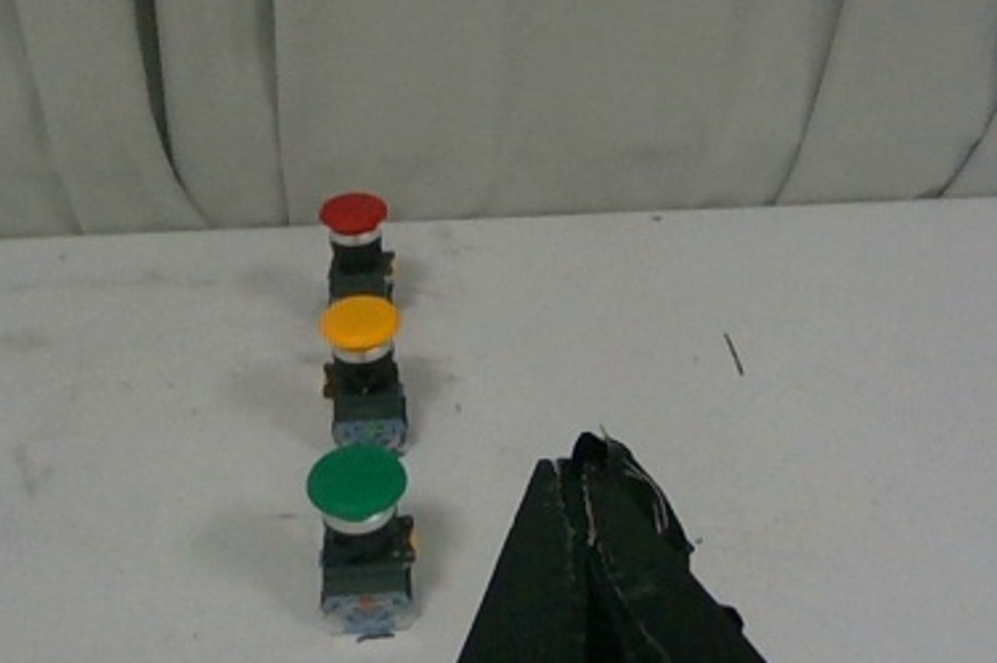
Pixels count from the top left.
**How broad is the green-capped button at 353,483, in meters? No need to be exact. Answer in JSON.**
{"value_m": 0.04}

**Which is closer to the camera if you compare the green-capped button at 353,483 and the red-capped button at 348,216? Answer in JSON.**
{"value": "green-capped button"}

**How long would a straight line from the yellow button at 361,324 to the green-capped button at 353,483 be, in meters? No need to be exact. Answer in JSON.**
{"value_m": 0.10}

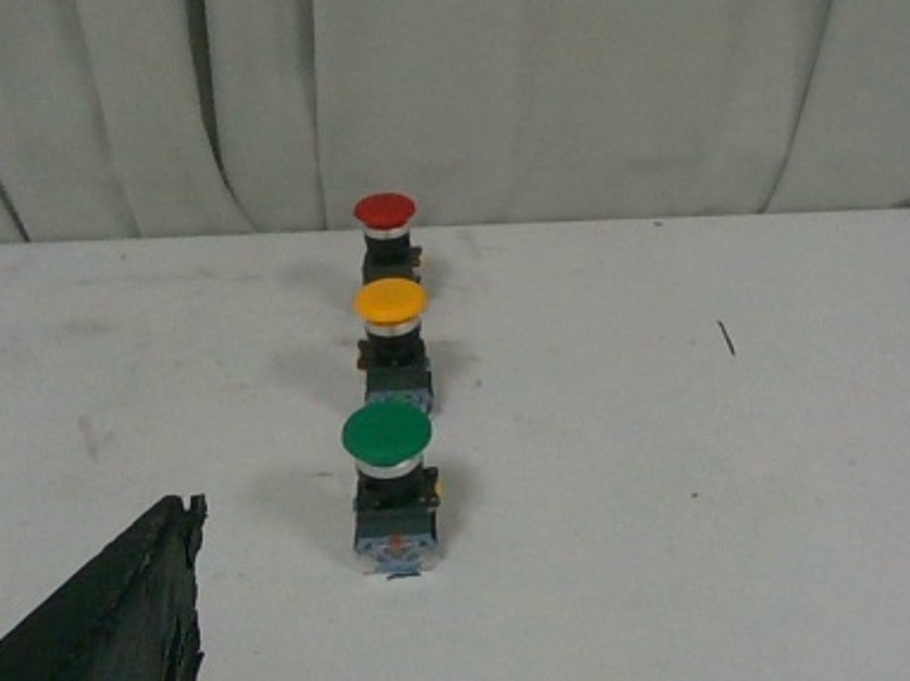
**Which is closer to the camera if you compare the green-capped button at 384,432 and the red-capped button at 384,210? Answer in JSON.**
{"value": "green-capped button"}

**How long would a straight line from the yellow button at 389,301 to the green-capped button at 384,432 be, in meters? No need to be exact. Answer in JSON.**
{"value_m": 0.10}

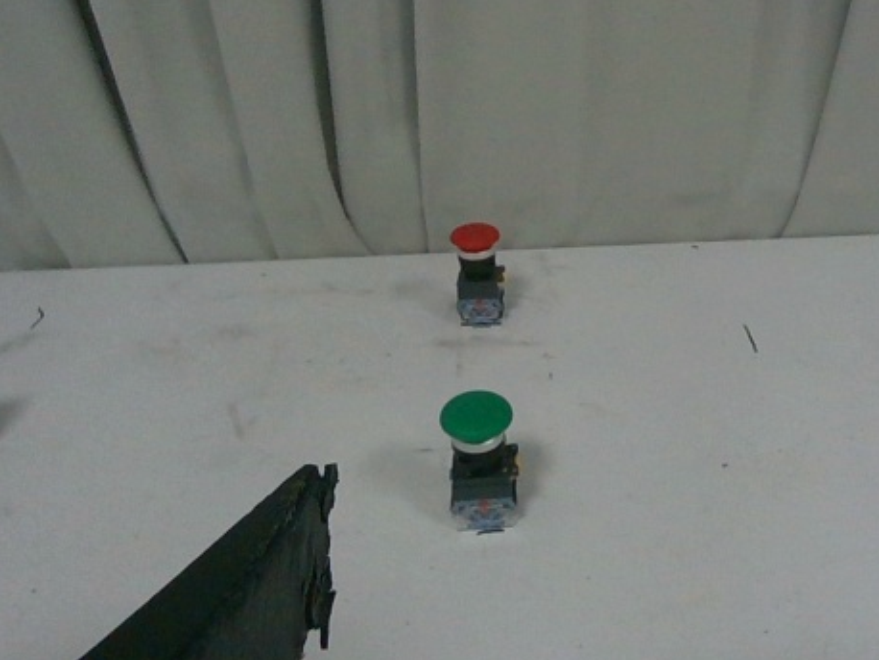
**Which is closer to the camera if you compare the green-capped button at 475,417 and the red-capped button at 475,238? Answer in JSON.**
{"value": "green-capped button"}

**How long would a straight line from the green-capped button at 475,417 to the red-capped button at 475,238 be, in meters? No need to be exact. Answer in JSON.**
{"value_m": 0.21}

